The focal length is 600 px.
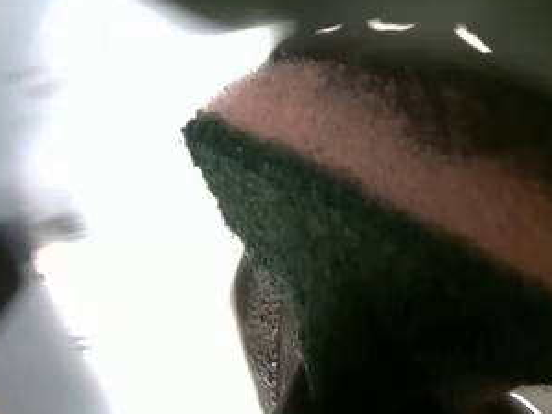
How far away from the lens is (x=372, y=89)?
0.07m

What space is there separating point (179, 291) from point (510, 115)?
0.234ft

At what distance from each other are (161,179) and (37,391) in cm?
6.7

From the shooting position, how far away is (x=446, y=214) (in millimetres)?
63

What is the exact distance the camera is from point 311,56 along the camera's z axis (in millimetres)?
76

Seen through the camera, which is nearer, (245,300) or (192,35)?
(192,35)

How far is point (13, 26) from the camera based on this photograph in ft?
0.32

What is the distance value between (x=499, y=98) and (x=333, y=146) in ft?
0.07

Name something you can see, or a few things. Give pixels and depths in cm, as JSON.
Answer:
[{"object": "sponge", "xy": [418, 254], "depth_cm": 6.4}]

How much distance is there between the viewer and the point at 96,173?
0.356 feet

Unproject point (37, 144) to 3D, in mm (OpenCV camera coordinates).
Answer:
(-41, -11, 109)

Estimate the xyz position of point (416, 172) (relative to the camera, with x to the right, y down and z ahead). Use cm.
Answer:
(1.6, -0.4, 6.5)

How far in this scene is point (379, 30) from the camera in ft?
0.24

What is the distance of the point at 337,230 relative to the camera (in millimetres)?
68

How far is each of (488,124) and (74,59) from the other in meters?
0.06

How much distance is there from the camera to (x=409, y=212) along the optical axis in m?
0.06

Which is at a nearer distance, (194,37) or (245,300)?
(194,37)

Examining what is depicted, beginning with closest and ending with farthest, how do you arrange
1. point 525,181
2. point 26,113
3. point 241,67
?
point 525,181, point 241,67, point 26,113
